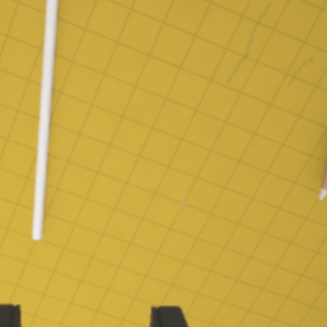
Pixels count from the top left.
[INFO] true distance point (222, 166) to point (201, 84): 2.7 cm
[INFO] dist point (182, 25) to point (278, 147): 4.7 cm
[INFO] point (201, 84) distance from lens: 15.1 cm
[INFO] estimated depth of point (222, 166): 16.2 cm
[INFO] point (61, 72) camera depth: 14.4 cm
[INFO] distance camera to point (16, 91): 14.5 cm
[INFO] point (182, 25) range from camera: 14.4 cm
